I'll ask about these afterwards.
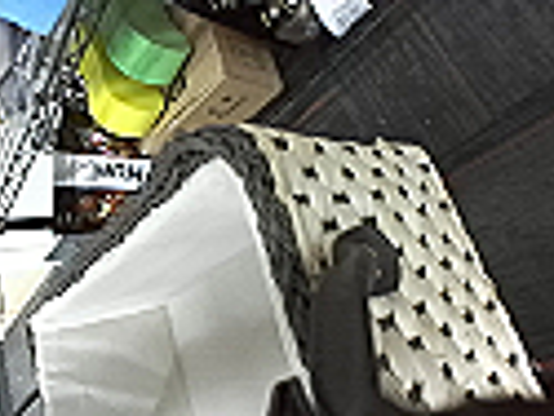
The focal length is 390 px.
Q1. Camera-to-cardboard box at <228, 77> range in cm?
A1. 60.8

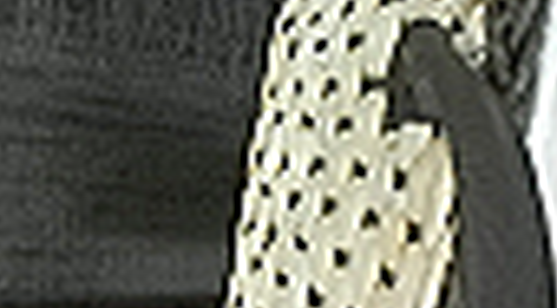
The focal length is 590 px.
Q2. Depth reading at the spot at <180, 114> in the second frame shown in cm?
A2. 60.6

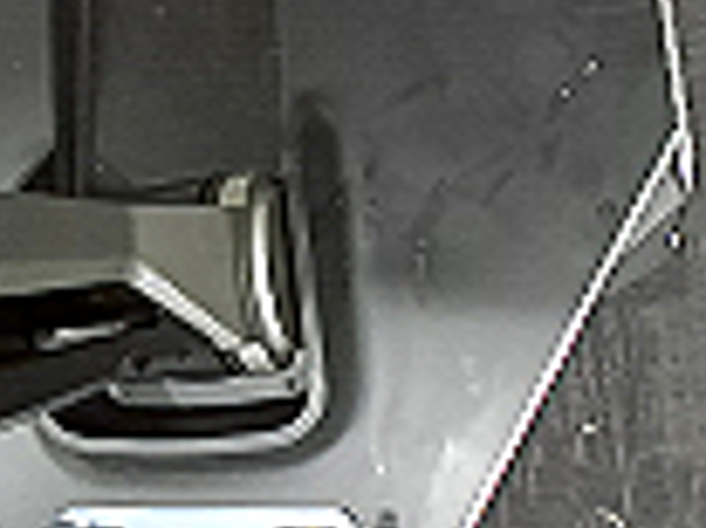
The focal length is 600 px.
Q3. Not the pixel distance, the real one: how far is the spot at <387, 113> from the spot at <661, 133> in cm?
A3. 16.5

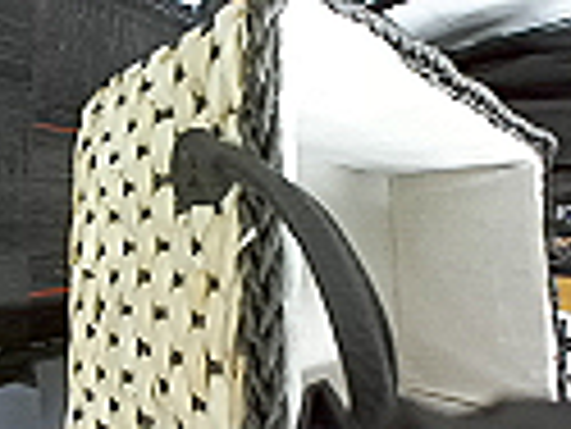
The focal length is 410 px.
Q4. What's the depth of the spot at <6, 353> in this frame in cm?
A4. 56.4

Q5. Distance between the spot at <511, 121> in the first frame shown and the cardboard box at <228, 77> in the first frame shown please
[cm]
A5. 47.2

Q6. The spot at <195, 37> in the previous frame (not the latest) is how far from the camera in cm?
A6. 48.1

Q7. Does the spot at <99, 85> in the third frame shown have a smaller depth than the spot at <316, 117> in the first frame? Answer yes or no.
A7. Yes

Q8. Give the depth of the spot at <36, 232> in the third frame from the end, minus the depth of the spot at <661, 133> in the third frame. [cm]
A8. 16.4

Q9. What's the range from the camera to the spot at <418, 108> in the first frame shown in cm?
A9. 76.0

